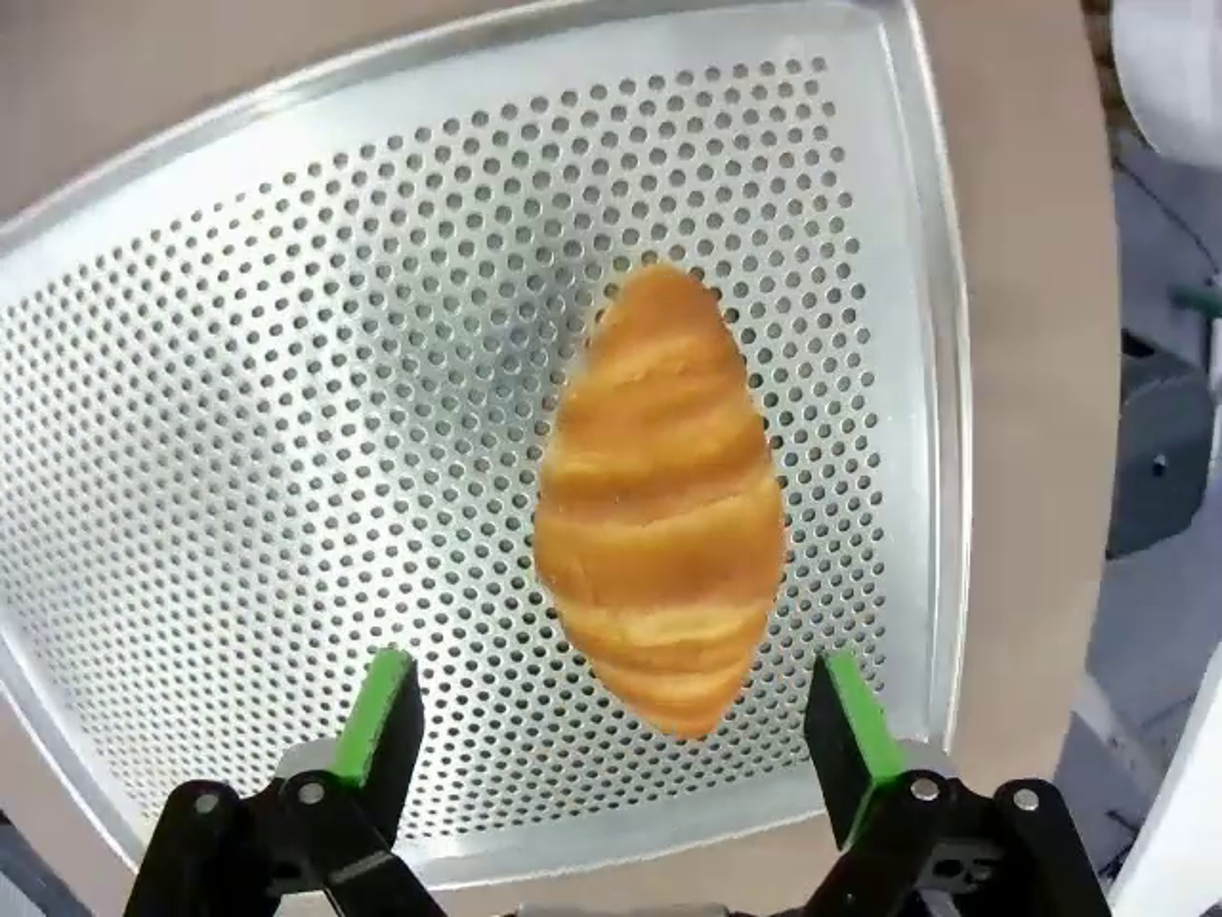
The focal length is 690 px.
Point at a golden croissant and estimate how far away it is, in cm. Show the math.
Location: (659, 526)
Edge pixels: (539, 501), (779, 501)
Size in pixels = 779 - 539 = 240 px
True size ≈ 6.3 cm
Distance = focal length × true size / size in pixels = 690 × 6.3 / 240 = 18.1 cm
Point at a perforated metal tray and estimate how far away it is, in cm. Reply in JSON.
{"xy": [294, 329], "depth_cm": 18.5}
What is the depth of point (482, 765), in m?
0.250
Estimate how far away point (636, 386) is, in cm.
16.8
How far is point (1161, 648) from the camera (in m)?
1.444
